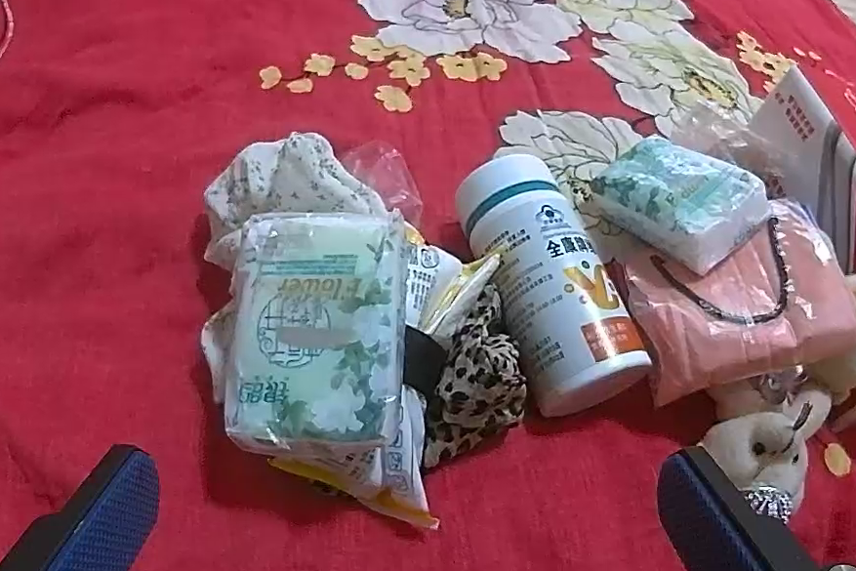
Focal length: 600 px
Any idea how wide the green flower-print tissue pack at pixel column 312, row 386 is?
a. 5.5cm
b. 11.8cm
a
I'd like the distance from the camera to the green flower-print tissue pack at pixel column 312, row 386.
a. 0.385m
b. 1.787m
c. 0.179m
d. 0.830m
c
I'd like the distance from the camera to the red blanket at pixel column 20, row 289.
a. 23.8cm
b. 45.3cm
a
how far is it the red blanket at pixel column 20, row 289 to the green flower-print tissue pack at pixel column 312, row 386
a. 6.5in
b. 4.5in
a
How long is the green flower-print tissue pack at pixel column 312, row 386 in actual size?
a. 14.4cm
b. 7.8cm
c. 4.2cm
b
